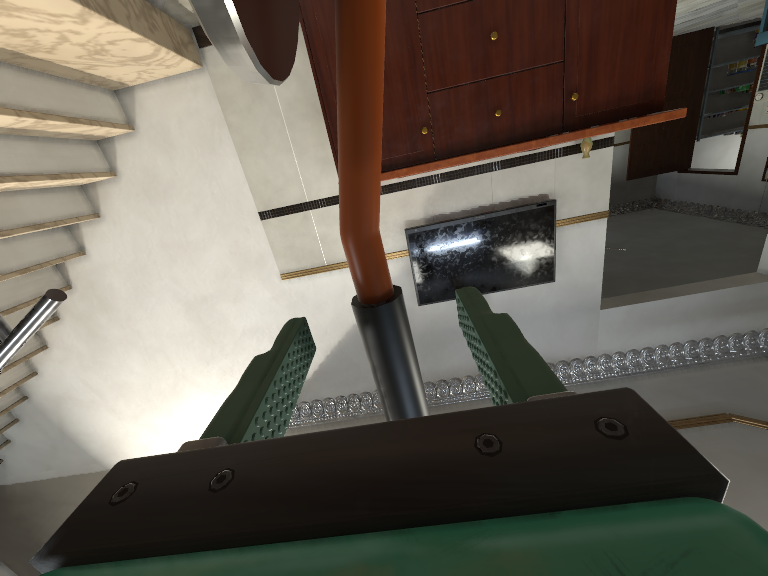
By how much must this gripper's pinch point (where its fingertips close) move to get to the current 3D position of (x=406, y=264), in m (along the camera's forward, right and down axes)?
(1.918, 0.153, -0.175)

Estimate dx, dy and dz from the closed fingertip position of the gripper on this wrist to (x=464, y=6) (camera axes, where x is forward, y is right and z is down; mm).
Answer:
(1022, 310, -1099)

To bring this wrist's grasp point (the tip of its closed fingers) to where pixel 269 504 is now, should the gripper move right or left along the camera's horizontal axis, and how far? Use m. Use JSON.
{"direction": "left", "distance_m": 0.019}

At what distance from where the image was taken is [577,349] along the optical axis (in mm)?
2327

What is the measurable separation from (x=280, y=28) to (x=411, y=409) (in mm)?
177

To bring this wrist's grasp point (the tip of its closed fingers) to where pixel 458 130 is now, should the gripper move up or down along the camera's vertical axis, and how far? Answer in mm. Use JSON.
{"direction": "up", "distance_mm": 707}

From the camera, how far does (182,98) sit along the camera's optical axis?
170.1 centimetres

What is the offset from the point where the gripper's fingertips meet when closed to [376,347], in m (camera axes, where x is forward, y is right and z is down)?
(-0.007, -0.003, 0.012)

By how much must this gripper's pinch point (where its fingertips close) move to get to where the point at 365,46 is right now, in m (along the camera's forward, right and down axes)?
(-0.049, -0.006, -0.097)

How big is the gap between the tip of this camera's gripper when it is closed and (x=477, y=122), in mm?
1443

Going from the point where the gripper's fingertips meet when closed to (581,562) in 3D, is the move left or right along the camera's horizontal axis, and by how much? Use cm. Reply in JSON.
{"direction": "right", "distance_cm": 2.4}

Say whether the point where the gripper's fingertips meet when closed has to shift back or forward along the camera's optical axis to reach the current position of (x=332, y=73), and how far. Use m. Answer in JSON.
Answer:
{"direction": "forward", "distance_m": 1.104}

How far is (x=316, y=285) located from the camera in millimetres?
2133

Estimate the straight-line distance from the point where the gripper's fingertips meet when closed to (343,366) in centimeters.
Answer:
234.7

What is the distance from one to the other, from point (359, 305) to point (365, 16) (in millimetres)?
105

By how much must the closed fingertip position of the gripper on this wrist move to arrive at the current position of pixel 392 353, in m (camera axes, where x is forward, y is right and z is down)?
(-0.007, 0.005, 0.015)

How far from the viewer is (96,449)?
2.765 m

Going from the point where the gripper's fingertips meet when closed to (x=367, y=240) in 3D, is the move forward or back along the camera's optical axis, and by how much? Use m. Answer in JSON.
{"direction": "back", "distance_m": 0.023}

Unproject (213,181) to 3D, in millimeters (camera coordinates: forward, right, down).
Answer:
(1870, -1045, -653)
